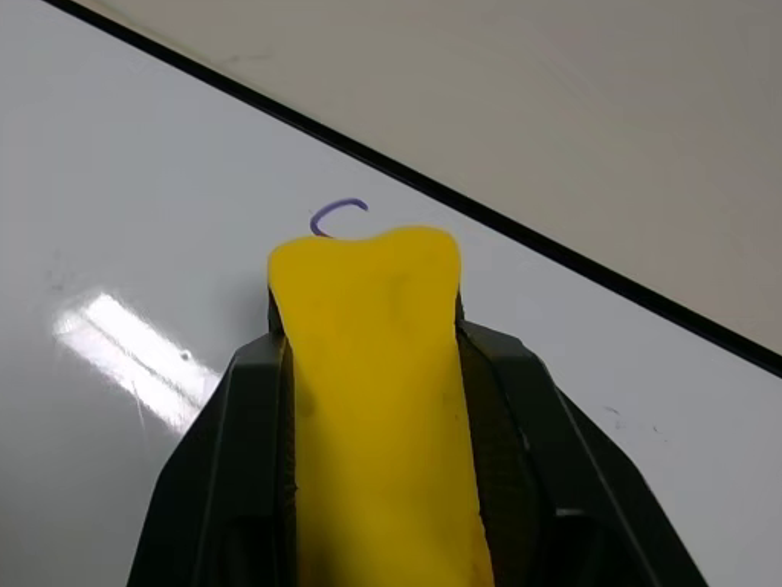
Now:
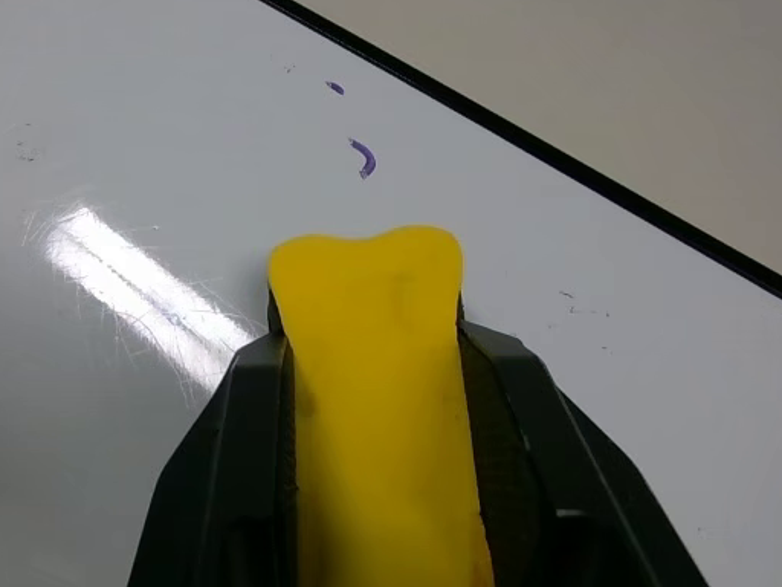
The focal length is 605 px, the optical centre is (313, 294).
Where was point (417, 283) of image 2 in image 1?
moved
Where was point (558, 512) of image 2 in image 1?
on the gripper
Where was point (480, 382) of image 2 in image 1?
on the gripper
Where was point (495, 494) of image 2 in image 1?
on the gripper
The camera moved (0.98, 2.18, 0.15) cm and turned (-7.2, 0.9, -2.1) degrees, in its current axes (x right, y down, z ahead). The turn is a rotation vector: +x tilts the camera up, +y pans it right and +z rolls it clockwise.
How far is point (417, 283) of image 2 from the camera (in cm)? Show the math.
In image 1: it moved, so can't triangulate
Estimated depth ~ 10.1 cm
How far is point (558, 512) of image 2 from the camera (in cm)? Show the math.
In image 1: it moves with the camera, so can't triangulate
Estimated depth ~ 6.2 cm
